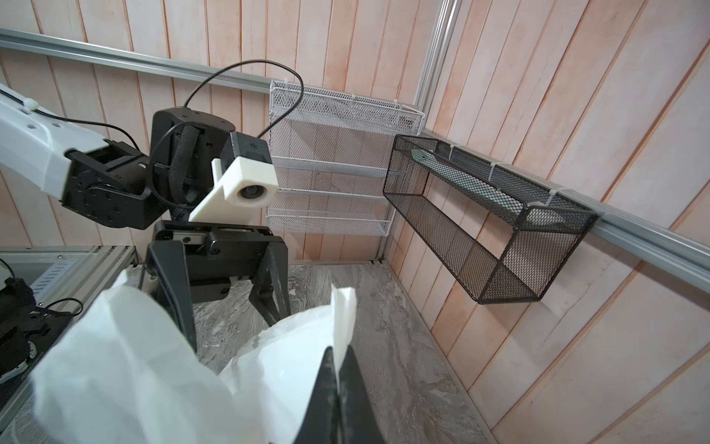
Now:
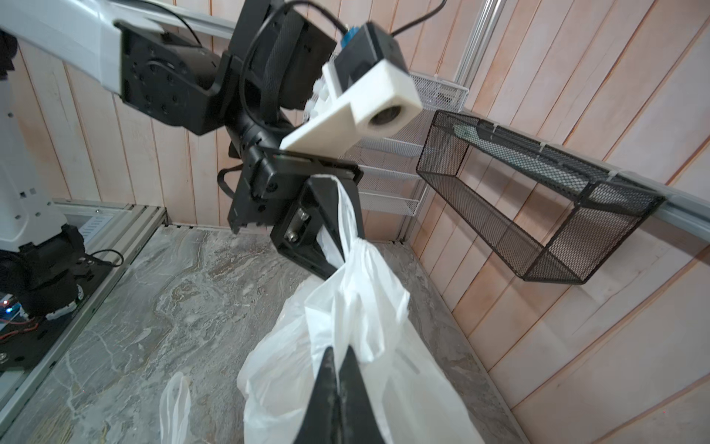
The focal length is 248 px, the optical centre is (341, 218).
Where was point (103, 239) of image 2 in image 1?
[64, 288]
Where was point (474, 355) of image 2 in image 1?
[452, 375]
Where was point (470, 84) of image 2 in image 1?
[429, 106]
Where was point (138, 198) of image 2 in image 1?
[105, 239]
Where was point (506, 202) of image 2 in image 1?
[470, 219]
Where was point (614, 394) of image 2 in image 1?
[581, 409]
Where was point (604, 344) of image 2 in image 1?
[567, 358]
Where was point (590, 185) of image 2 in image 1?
[524, 211]
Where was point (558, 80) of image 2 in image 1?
[503, 102]
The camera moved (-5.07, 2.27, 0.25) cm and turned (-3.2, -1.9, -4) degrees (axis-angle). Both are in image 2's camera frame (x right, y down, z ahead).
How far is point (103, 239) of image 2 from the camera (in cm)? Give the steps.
Match in image 1: (64, 288)
Lens distortion: small
With the camera's turn undone = (64, 288) rotated by (3.2, 1.9, 4) degrees = (81, 253)
Parallax in x = 81 − 103 = -22 px
Pixels from centre = 81 − 341 = -260 px
Depth = (focal length × move right − pixels from centre × move ahead) / parallax = (248 × (-5.07) − (-260) × 0.25) / (-22) = (-1257.36 − (-65)) / (-22) = -1192.36 / (-22) = 54.2 cm
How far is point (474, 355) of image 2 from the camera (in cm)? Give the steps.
Match in image 1: (452, 375)
Lens distortion: small, but non-square pixels can throw off triangulation
Depth by eye ≈ 51.0 cm
